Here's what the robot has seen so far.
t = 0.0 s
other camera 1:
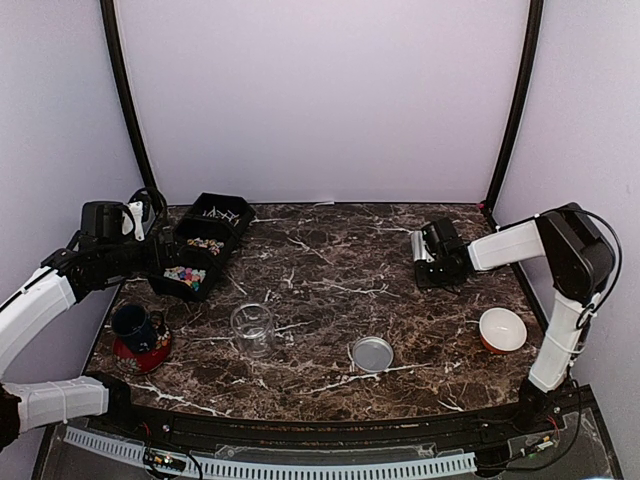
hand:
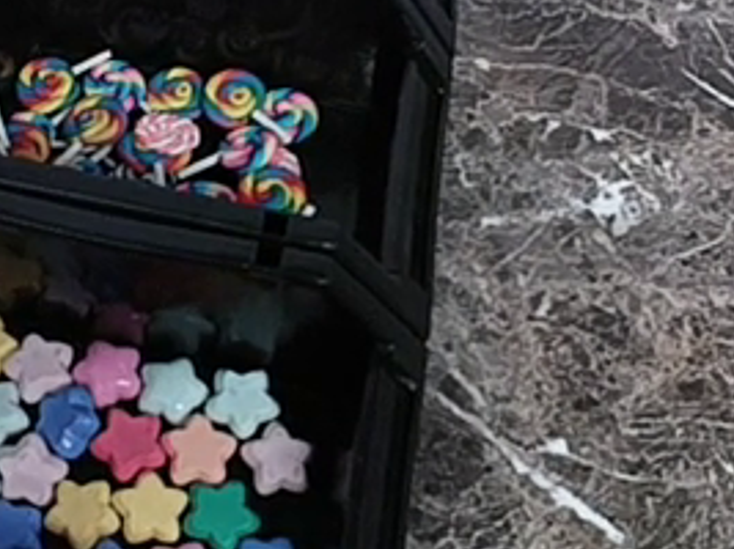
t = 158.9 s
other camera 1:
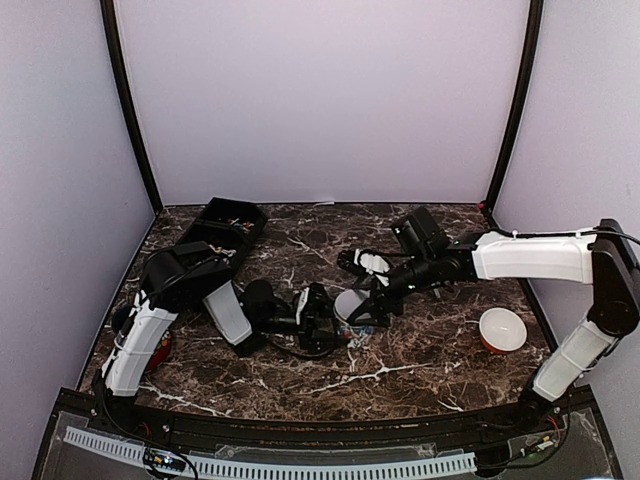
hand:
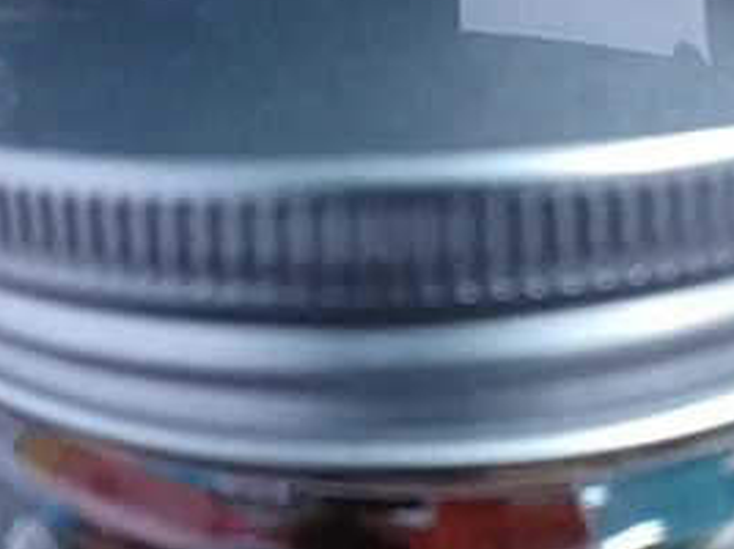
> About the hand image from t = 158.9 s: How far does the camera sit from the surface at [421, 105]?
4.7 cm
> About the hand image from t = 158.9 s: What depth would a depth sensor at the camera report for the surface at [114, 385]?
4.6 cm
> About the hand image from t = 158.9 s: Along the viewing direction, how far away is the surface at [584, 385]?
4.4 cm
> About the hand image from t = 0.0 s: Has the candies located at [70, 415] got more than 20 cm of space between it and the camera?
Yes
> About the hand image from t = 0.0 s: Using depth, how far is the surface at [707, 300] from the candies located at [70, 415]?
25.1 cm
